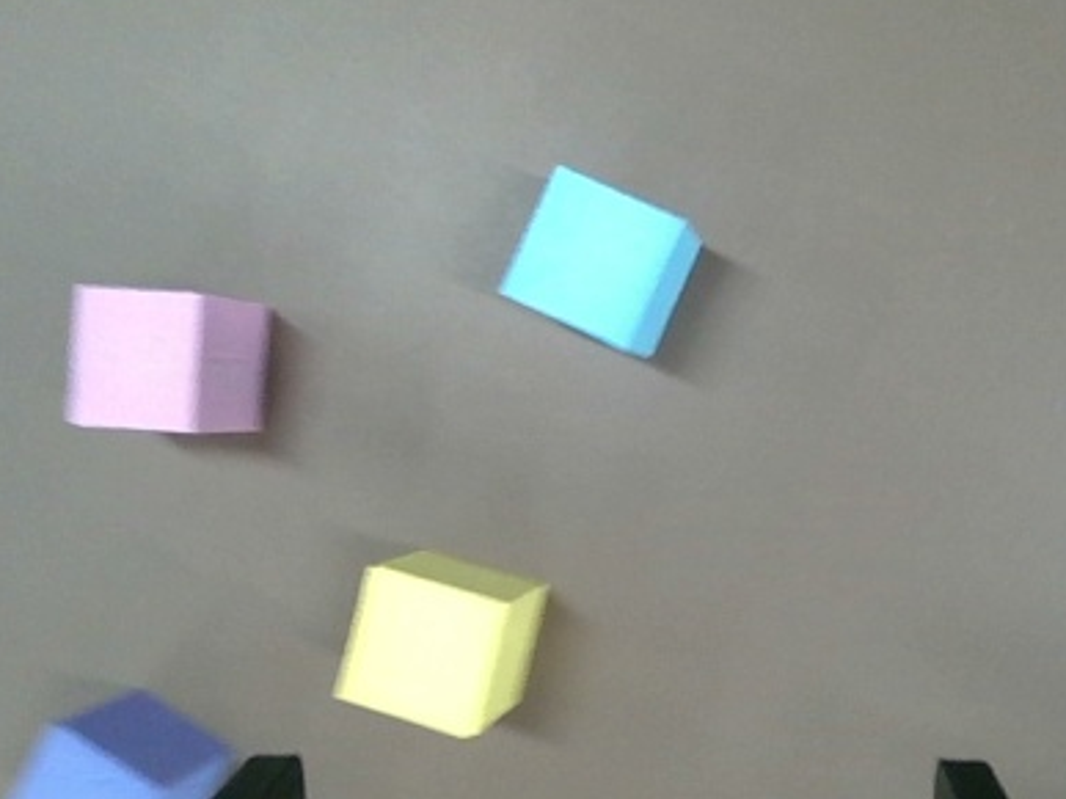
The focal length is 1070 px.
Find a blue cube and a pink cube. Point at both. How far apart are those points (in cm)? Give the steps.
Blue cube: pixel (601, 265), depth ≈ 44.8 cm
Pink cube: pixel (166, 362), depth ≈ 47.4 cm
Difference in the image plane ≈ 20.0 cm
Depth difference = 47.4 - 44.8 = 2.6 cm
Total distance = sqrt(difference in the image plane^2 + depth difference^2) = sqrt(20.0^2 + 2.6^2) = 20.2 cm
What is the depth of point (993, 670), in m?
0.483
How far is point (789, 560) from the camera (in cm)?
49.5
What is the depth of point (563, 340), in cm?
51.0
